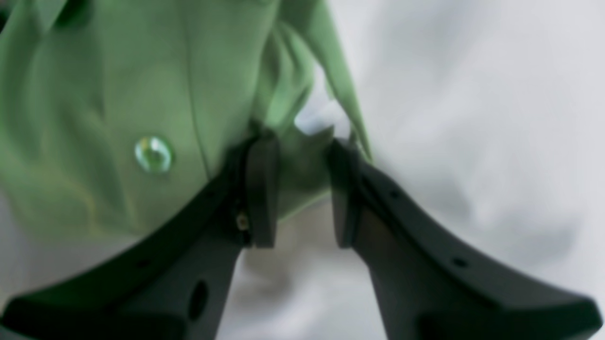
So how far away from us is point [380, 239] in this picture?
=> The camera's distance to point [380, 239] comes out to 75 millimeters.
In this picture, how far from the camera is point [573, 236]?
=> The depth of point [573, 236] is 101 millimeters.
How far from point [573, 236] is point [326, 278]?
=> The Euclidean distance from point [326, 278] to point [573, 236] measures 101 millimeters.
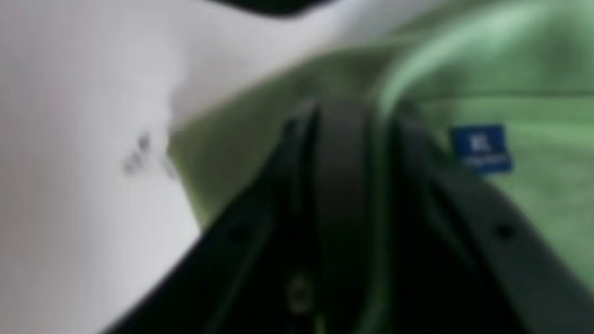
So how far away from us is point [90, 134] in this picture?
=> The camera's distance to point [90, 134] comes out to 195 millimeters.
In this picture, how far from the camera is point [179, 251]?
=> The depth of point [179, 251] is 187 millimeters.
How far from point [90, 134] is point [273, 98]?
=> The Euclidean distance from point [273, 98] to point [90, 134] measures 58 millimeters.
